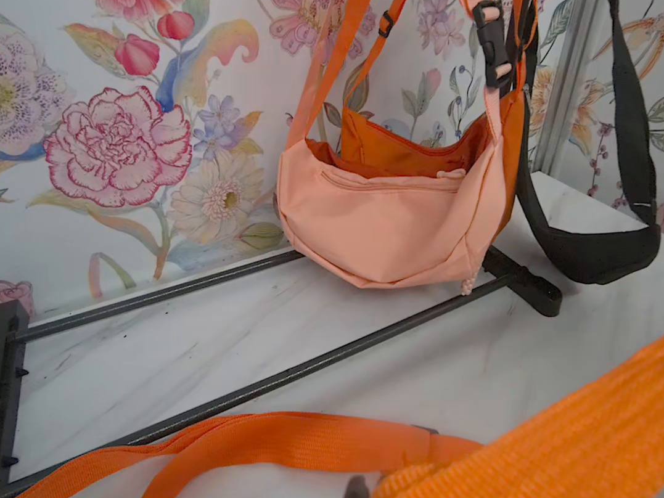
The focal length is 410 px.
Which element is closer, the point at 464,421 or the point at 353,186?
the point at 464,421

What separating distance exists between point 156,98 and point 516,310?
1.620 ft

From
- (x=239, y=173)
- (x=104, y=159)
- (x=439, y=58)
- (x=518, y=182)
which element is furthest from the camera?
(x=439, y=58)

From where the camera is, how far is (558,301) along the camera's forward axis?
480 millimetres

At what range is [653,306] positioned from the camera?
1.617ft

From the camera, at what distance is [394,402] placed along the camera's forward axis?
1.316 feet

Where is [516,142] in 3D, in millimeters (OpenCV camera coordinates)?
(215, -114, 464)

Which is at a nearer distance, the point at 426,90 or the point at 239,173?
the point at 239,173

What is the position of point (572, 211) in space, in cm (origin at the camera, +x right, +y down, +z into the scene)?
(41.9, -6.0, 68.3)

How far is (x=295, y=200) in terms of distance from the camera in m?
0.487

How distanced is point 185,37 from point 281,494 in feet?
1.500

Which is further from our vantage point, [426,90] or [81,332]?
[426,90]

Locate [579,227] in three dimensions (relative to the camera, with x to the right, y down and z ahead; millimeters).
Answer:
(408, -32, 644)

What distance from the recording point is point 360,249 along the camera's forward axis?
17.98 inches

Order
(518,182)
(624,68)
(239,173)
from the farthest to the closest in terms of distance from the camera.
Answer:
1. (239,173)
2. (518,182)
3. (624,68)

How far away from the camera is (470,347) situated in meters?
0.453

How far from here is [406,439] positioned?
0.326 metres

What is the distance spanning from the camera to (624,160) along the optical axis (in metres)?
0.367

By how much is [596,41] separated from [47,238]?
2.929 feet

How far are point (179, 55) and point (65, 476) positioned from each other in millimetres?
407

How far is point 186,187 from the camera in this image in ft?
1.875

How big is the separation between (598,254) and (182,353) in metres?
0.465

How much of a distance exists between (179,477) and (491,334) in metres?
0.343
